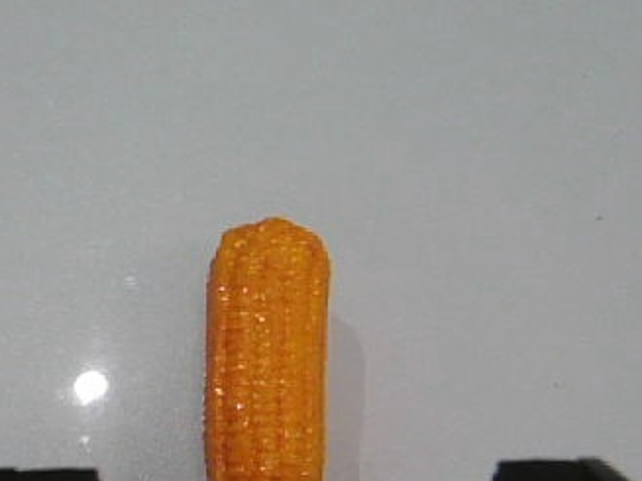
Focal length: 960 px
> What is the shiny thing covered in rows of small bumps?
It is an ear of corn, possibly a toy one.
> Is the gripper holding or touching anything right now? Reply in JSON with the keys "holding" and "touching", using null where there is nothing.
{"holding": null, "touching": null}
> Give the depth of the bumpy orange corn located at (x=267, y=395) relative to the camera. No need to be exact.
Depth: 31 cm.
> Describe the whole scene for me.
An orange ear of corn lies on a smooth, pale grey surface, with its lower end cut off by the edge of the photo. A bright spot of light reflects off the surface to its left. Dark gripper tips show at the two bottom corners.
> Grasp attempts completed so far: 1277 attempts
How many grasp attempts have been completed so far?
1277 attempts
